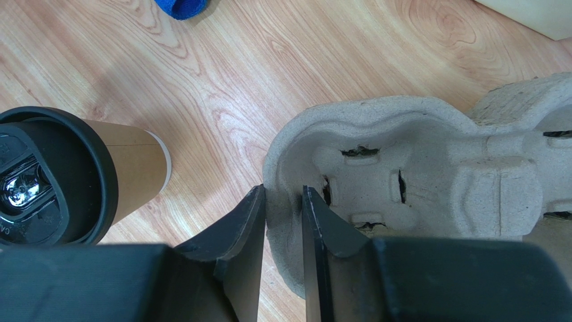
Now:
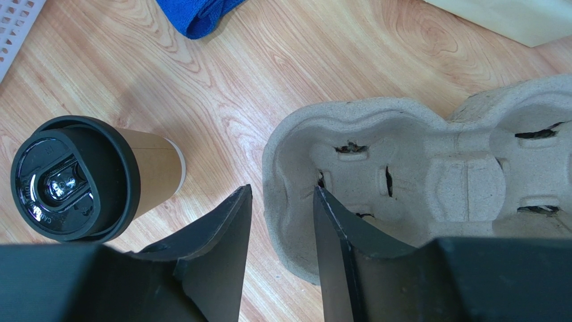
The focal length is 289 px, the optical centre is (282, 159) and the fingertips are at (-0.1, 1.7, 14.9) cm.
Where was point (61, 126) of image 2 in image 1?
[19, 119]
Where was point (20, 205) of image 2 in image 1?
out of view
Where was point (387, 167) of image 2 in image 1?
[399, 171]
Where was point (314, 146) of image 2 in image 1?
[318, 149]
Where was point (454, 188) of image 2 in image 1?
[484, 200]
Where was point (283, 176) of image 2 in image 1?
[287, 189]
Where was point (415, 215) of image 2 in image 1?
[434, 226]
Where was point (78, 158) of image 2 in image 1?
[39, 160]
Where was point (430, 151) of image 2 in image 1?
[455, 157]
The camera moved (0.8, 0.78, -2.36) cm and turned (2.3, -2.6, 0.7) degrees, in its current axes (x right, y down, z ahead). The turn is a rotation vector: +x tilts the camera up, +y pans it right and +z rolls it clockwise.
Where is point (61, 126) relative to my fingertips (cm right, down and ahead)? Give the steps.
Match in image 1: (19, 119)
Lens distortion: small
Corrected for the turn = (19, 119) rotated by (-2.3, 2.6, -0.7) degrees = (43, 135)
Disparity in x = 43 − 61 = -18 px
Pixels from centre = 43 − 282 = -239 px
Depth = (focal length × move right − pixels from centre × move ahead) / disparity = (289 × 0.8 − (-239) × (-2.36)) / (-18) = (231.2 − 564.04) / (-18) = -332.84 / (-18) = 18.5 cm
Right of the camera ≈ -14.3 cm
Down from the camera ≈ -2.2 cm
From the fingertips = (right, down, depth) − fingertips = (-14.3, -2.2, 18.5) − (-0.1, 1.7, 14.9) = (-14.2, -3.9, 3.6) cm
Would closing now pinch that exact spot? no
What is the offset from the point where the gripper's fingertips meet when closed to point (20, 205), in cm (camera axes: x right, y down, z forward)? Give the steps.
Match in image 1: out of view, so can't triangulate
Depth by eye ≈ 18.5 cm
Right of the camera ≈ -17.0 cm
Down from the camera ≈ 2.9 cm
From the fingertips = (right, down, depth) − fingertips = (-17.0, 2.9, 18.5) − (-0.1, 1.7, 14.9) = (-16.9, 1.2, 3.6) cm
Would closing now pinch that exact spot? no
